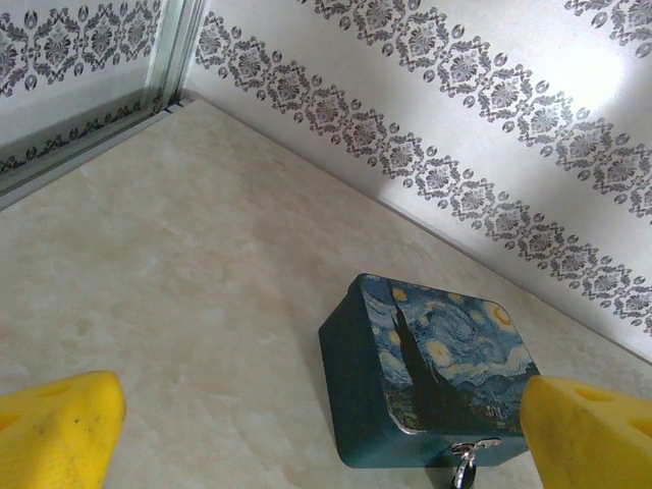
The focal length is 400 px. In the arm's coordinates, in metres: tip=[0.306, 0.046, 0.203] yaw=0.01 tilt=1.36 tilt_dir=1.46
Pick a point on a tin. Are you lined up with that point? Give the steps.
Tin: pixel (428, 372)
Where the gripper would land if lowered vertically: below the picture
Gap right in the picture ≈ 0.145 m
Gap up in the picture ≈ 0.114 m
Picture right, in the arm's axes = (cos(yaw), sin(yaw)) = (cos(0.01), sin(0.01)) = (1.000, 0.010)
Picture up, in the arm's axes = (-sin(yaw), cos(yaw)) = (-0.010, 1.000)
Move = gap right * picture right + gap up * picture up = 0.145 * (1.000, 0.010) + 0.114 * (-0.010, 1.000) = (0.144, 0.115) m
New position = tip + move = (0.306, 0.046) + (0.144, 0.115) = (0.450, 0.161) m
Distance to move = sqrt(0.144^2 + 0.115^2) = 0.184 m
Lined up (within 0.02 m)? 0.184 >= 0.02, so no
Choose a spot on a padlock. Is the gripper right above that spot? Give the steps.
Padlock: pixel (468, 465)
Where the gripper would land if lowered vertically: below the picture
Gap right in the picture ≈ 0.201 m
Gap up in the picture ≈ 0.073 m
Picture right, in the arm's axes = (cos(yaw), sin(yaw)) = (cos(0.01), sin(0.01)) = (1.000, 0.010)
Picture up, in the arm's axes = (-sin(yaw), cos(yaw)) = (-0.010, 1.000)
Move = gap right * picture right + gap up * picture up = 0.201 * (1.000, 0.010) + 0.073 * (-0.010, 1.000) = (0.200, 0.075) m
New position = tip + move = (0.306, 0.046) + (0.200, 0.075) = (0.506, 0.121) m
Distance to move = sqrt(0.200^2 + 0.075^2) = 0.214 m
Lined up (within 0.02 m)? 0.214 >= 0.02, so no
